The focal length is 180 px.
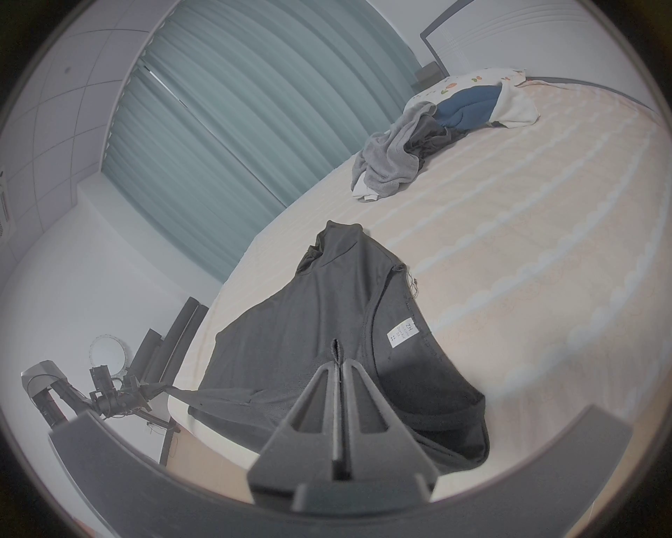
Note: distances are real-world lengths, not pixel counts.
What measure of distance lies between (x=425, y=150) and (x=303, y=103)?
1339 millimetres

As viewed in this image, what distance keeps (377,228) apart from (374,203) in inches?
4.26

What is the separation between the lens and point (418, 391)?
0.12 meters

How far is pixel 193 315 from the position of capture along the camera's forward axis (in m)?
1.94

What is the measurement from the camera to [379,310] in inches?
8.38

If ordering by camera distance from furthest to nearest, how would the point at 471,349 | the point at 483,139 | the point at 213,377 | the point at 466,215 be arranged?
the point at 213,377 → the point at 483,139 → the point at 466,215 → the point at 471,349

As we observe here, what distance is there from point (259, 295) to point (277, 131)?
144.5 cm

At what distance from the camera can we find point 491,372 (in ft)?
0.33

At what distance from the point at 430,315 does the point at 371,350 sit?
7.0 cm

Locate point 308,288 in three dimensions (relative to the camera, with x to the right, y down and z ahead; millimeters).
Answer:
(-53, 37, 344)

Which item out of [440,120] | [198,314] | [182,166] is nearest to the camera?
[440,120]

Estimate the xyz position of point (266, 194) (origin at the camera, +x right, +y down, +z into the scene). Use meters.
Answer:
(-0.680, -0.729, 1.617)

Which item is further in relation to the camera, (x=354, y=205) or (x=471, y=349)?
(x=354, y=205)

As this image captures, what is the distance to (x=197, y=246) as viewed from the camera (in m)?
2.06

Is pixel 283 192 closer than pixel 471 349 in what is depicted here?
No

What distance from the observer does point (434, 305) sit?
17.0 centimetres

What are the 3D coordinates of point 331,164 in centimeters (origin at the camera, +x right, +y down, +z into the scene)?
(-3.8, -90.1, 142.9)

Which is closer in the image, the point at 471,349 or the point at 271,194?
the point at 471,349

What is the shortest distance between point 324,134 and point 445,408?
1685mm

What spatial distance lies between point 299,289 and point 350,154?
4.711 ft

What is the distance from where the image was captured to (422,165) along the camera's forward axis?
37.1cm

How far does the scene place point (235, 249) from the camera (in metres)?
2.10

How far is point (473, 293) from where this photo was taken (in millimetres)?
149
